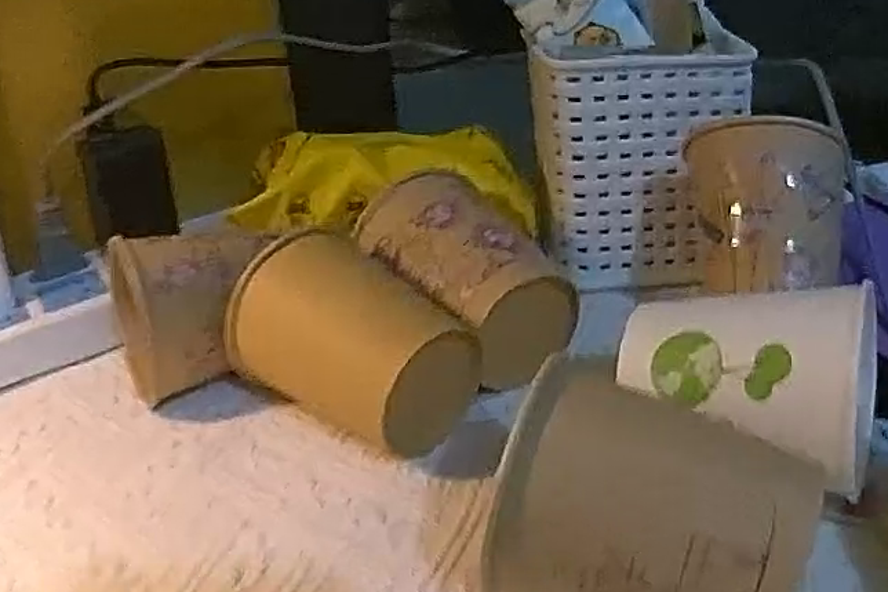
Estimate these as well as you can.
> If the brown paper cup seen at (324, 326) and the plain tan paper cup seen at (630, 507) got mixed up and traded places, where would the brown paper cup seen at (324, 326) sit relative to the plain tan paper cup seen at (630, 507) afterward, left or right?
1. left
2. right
2
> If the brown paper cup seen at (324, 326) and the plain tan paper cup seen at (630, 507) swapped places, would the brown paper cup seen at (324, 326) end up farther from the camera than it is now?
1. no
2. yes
1
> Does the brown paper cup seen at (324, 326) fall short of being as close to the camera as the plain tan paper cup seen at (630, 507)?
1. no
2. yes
2
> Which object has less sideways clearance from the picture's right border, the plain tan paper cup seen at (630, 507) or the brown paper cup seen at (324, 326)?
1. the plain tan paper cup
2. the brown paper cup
1
